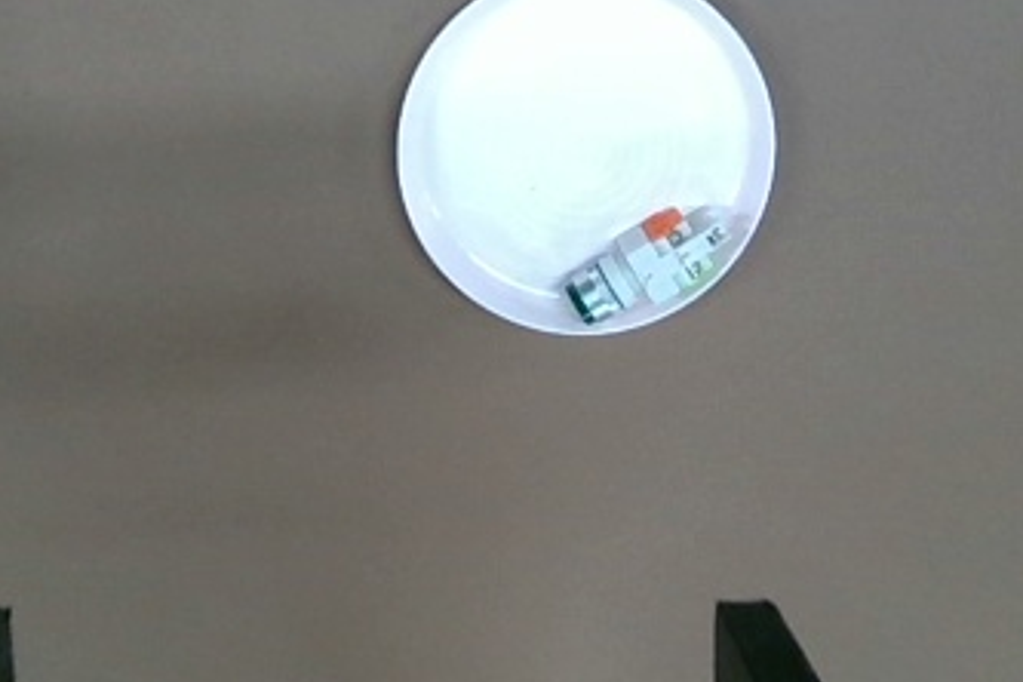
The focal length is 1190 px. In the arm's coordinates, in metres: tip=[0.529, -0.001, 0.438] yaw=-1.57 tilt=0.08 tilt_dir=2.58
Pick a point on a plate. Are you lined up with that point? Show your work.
Plate: at (591, 96)
Where the gripper would land: (451, 151)
Offset right in the image ≈ 0.069 m
Offset up in the image ≈ 0.027 m
Image right, in the arm's axes = (cos(yaw), sin(yaw)) = (cos(-1.57), sin(-1.57)) = (0.001, -1.000)
Image up, in the arm's axes = (-sin(yaw), cos(yaw)) = (1.000, 0.001)
Move = offset right × image right + offset up × image up = 0.069 × (0.001, -1.000) + 0.027 × (1.000, 0.001) = (0.027, -0.069) m
Goal = tip + move = (0.529, -0.001) + (0.027, -0.069) = (0.556, -0.070) m
Length of the move = √(0.027² + (-0.069)²) = 0.074 m
Lined up (within 0.02 m)? 0.074 ≥ 0.02, so no
